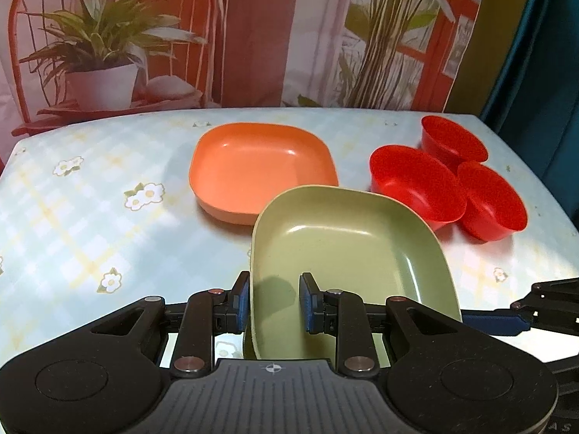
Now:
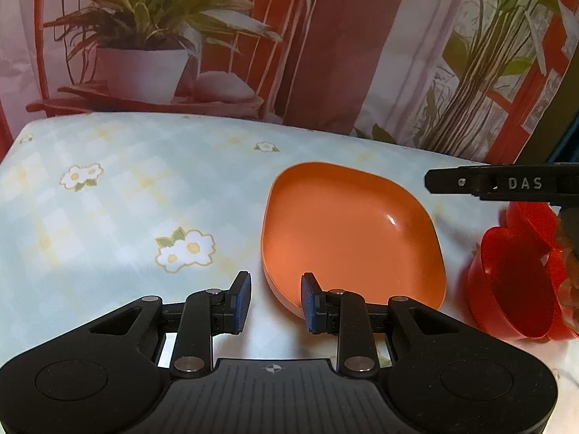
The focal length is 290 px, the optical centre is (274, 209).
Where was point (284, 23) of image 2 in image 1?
[206, 28]
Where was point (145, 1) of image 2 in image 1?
[98, 31]
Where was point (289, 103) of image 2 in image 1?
[223, 91]
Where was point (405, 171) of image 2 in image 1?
[320, 123]
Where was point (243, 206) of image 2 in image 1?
[184, 163]
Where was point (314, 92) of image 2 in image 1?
[241, 78]
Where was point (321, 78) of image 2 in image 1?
[244, 65]
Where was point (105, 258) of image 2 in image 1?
[90, 210]
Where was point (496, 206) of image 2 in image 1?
[416, 140]
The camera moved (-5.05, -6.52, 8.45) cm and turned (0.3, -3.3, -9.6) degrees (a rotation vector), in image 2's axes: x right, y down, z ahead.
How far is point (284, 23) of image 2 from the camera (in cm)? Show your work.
In image 1: (206, 28)
Lens distortion: too large to triangulate
Depth ≈ 31.4 cm
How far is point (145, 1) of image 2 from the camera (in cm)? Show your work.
In image 1: (98, 31)
Lens distortion: too large to triangulate
Depth ≈ 27.3 cm
